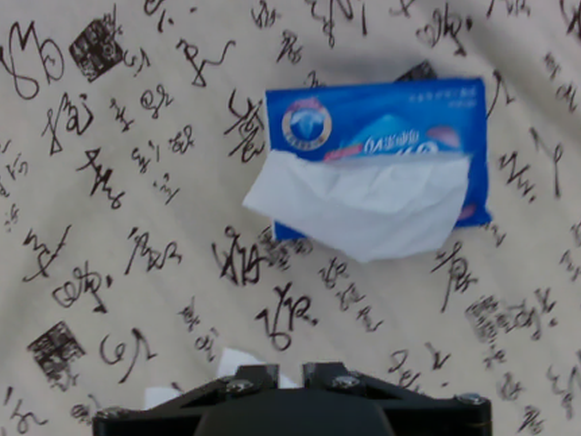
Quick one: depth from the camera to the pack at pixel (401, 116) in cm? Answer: 36.6 cm.
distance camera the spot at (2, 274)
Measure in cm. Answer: 41.1 cm.
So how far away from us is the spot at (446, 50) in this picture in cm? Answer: 41.0 cm.
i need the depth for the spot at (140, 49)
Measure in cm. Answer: 40.3 cm.
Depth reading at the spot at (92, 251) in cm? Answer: 41.4 cm.
